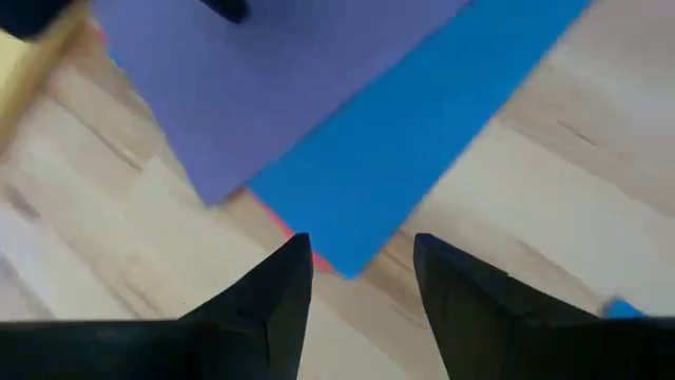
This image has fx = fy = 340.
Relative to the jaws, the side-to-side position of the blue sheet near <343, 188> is 0.3 inches to the left.
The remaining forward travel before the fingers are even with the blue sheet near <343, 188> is 3.3 inches.
